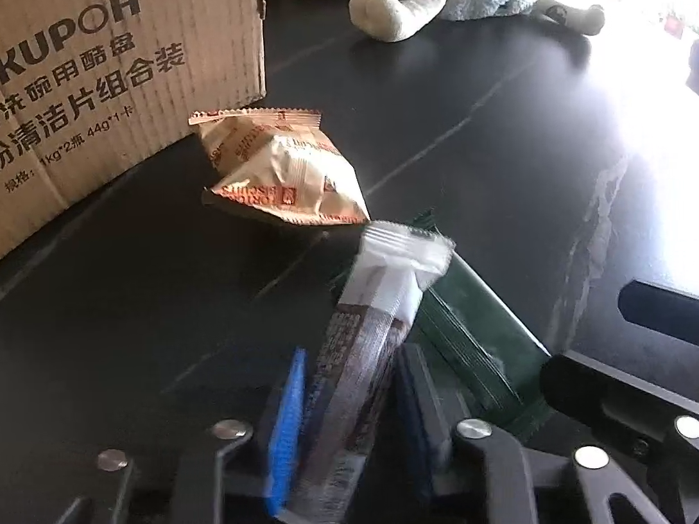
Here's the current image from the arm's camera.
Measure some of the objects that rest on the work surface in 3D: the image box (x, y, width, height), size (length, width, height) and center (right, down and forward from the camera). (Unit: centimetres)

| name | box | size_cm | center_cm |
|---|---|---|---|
| orange snack packet | [189, 109, 179, 116] | [6.7, 5.8, 4.1] | [-3.1, -4.0, 15.8] |

